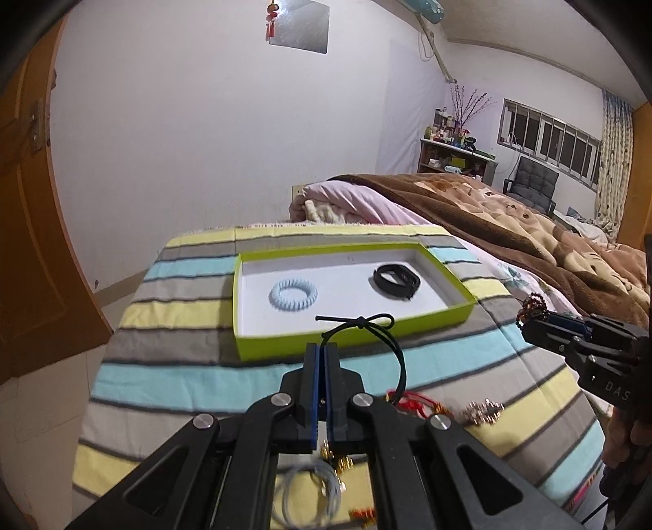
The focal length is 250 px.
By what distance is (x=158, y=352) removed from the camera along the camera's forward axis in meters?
0.216

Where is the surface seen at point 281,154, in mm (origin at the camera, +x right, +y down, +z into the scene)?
(-240, -737, 1274)

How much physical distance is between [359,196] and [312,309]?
1.619 ft

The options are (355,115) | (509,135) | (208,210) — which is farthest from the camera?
(509,135)

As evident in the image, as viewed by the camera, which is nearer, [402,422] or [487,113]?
[402,422]

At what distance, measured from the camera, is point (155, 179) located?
2.919ft

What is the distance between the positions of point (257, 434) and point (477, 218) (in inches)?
32.46

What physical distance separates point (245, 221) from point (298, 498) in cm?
139.3

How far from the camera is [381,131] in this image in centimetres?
166.7

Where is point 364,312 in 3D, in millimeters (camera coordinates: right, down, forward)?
(48, 33, 291)

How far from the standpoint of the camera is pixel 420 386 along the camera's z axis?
8.45 inches

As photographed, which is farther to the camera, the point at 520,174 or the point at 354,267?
the point at 520,174

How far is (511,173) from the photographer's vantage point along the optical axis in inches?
71.40

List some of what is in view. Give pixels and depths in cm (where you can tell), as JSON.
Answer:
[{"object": "black cord bracelet", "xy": [374, 329]}, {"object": "brown blanket", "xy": [509, 220], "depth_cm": 71.2}, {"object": "sparkly bracelet", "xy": [485, 412]}, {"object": "red knotted bracelet", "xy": [414, 404]}, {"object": "blue spiral hair tie", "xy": [294, 294]}, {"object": "grey hair tie", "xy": [308, 495]}]

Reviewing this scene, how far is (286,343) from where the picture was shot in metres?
0.221

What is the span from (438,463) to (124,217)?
4.317ft

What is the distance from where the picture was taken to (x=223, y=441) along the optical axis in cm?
6.0

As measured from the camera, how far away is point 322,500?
0.130 m
